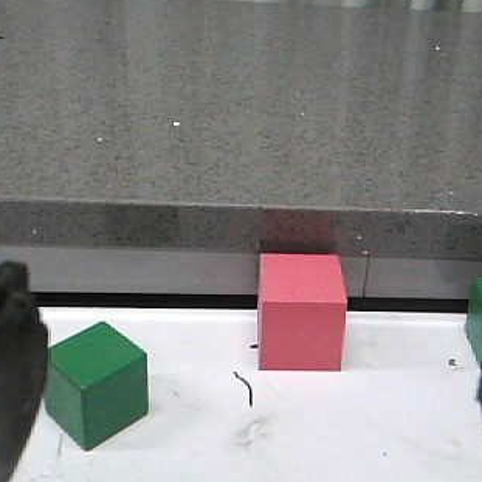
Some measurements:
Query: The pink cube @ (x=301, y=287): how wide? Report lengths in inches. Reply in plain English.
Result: The real width of the pink cube @ (x=301, y=287) is roughly 2.3 in.
